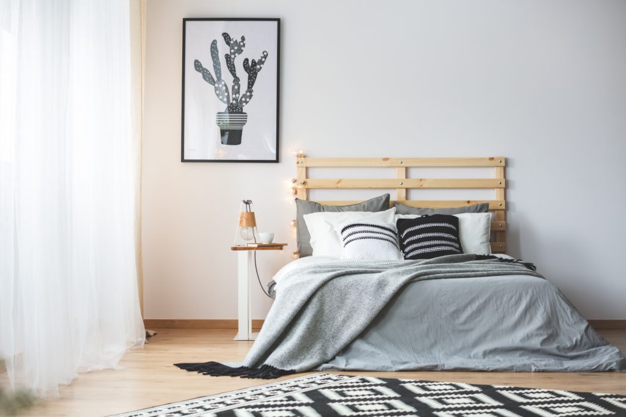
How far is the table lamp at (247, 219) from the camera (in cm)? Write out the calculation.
Edges: (245, 199), (245, 244)
Real size: about 30.4 cm
Size in pixels = 244 - 199 = 45 px
Focal length: about 560 px
Depth = focal length * real size / size in pixels = 560 * 30.4 / 45 = 378.3 cm
